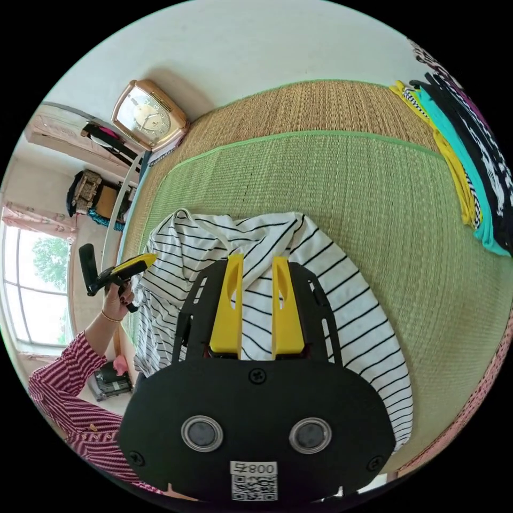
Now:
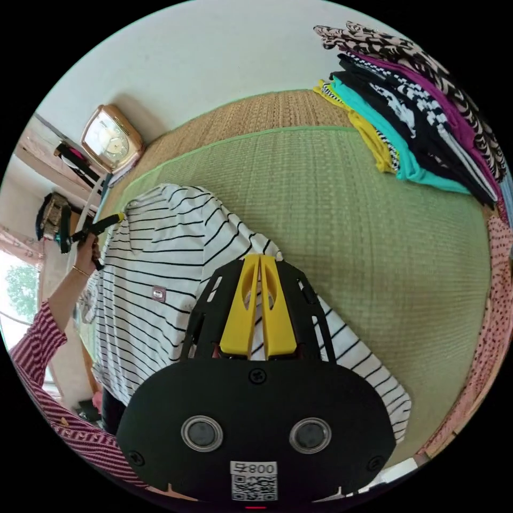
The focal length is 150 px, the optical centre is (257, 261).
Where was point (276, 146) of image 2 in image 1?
[370, 157]
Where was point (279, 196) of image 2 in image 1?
[379, 227]
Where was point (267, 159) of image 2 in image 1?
[364, 173]
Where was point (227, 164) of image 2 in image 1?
[314, 166]
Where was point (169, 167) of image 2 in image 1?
[229, 153]
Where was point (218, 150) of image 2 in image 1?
[298, 144]
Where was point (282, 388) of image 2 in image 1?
on the gripper
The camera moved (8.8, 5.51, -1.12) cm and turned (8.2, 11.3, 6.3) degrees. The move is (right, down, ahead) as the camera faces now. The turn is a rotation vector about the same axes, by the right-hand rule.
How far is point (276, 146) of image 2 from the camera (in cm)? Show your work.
Same point in image 1: (370, 157)
Lens distortion: too large to triangulate
Depth by eye ≈ 21.9 cm
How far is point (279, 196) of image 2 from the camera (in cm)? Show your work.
Same point in image 1: (379, 227)
Lens distortion: too large to triangulate
Depth by eye ≈ 19.4 cm
